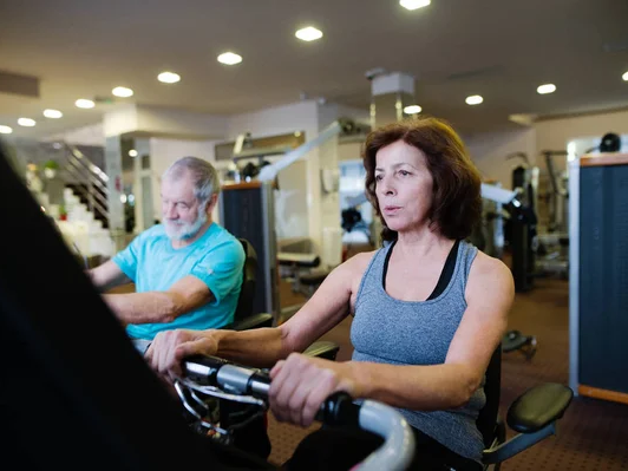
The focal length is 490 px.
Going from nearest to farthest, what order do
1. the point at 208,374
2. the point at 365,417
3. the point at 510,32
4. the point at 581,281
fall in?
the point at 365,417 → the point at 208,374 → the point at 581,281 → the point at 510,32

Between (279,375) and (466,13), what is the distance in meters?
3.84

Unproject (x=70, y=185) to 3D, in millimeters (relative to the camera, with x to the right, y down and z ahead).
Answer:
(-4985, -1014, 10138)

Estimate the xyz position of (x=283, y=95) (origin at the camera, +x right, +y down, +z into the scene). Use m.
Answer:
(-0.40, -1.89, 6.60)

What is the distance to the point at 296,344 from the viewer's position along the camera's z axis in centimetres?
127

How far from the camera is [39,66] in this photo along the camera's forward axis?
4988 mm

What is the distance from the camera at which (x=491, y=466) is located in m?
1.14

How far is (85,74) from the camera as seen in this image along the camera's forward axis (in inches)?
208

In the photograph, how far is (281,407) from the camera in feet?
2.11

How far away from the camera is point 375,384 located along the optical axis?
766 mm

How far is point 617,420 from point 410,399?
2.16 m

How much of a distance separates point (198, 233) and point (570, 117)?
31.0ft

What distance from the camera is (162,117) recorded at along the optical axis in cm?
721

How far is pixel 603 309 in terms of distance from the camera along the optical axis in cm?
253

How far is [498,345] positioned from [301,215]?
6674mm

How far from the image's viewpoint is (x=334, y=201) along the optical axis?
23.8 ft

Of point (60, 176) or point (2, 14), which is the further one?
point (60, 176)

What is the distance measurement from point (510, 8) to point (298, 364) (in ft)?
12.7

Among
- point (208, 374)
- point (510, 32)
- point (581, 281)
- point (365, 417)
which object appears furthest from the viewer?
point (510, 32)

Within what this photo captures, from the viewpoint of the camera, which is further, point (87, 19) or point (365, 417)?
point (87, 19)

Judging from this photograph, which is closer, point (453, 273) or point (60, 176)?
point (453, 273)

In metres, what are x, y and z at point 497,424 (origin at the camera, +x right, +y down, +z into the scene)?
(0.47, 0.49, 1.25)

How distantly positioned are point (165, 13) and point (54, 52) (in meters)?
1.54
